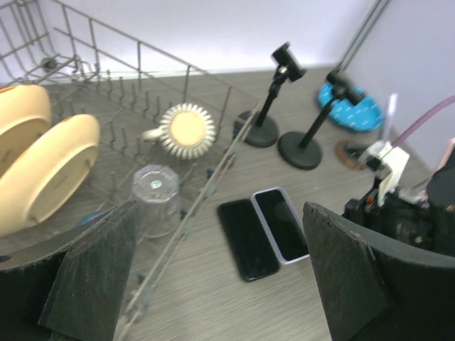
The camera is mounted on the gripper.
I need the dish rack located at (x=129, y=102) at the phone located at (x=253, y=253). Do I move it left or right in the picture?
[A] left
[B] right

[B] right

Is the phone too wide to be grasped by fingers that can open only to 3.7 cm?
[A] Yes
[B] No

[A] Yes

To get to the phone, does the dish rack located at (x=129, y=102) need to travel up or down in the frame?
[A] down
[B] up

[A] down

